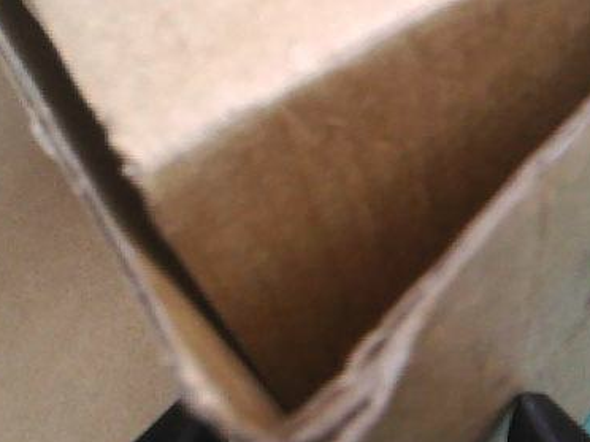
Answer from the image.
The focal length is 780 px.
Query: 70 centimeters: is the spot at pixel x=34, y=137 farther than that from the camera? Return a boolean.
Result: False
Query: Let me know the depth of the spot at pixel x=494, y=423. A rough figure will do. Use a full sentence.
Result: The depth of the spot at pixel x=494, y=423 is 12 centimeters.
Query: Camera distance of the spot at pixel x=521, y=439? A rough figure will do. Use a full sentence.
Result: Looking through the camera, the spot at pixel x=521, y=439 is about 11 centimeters away.
